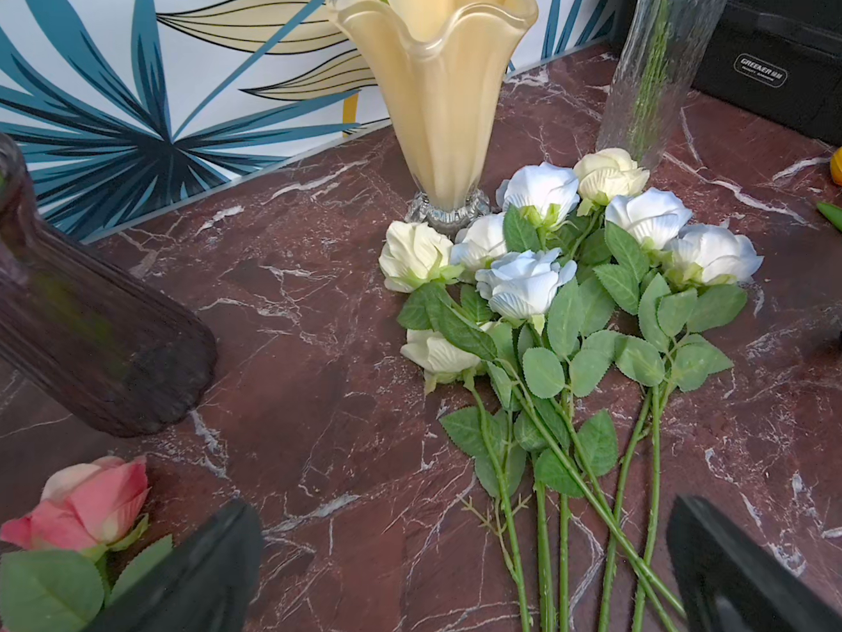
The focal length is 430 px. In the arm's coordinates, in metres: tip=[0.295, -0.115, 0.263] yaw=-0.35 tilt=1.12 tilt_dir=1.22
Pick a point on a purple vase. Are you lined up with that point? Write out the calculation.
Purple vase: at (116, 351)
Spot straight below the gripper: (461, 588)
Error right in the picture ≈ -0.235 m
Error up in the picture ≈ 0.120 m
Picture right, in the arm's axes = (cos(yaw), sin(yaw)) = (cos(-0.35), sin(-0.35)) = (0.939, -0.343)
Picture up, in the arm's axes = (-sin(yaw), cos(yaw)) = (0.343, 0.939)
Move = error right × picture right + error up × picture up = -0.235 × (0.939, -0.343) + 0.120 × (0.343, 0.939) = (-0.180, 0.193) m
Target = tip + move = (0.295, -0.115) + (-0.180, 0.193) = (0.115, 0.078) m
Distance to move = √((-0.180)² + 0.193²) = 0.264 m
Lined up (within 0.02 m)? 0.264 ≥ 0.02, so no
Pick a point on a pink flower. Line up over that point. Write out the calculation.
Pink flower: at (87, 511)
Spot straight below the gripper: (461, 588)
Error right in the picture ≈ -0.247 m
Error up in the picture ≈ 0.037 m
Picture right, in the arm's axes = (cos(yaw), sin(yaw)) = (cos(-0.35), sin(-0.35)) = (0.939, -0.343)
Picture up, in the arm's axes = (-sin(yaw), cos(yaw)) = (0.343, 0.939)
Move = error right × picture right + error up × picture up = -0.247 × (0.939, -0.343) + 0.037 × (0.343, 0.939) = (-0.219, 0.119) m
Target = tip + move = (0.295, -0.115) + (-0.219, 0.119) = (0.076, 0.004) m
Distance to move = √((-0.219)² + 0.119²) = 0.249 m
Lined up already (within 0.02 m)? 0.249 ≥ 0.02, so no
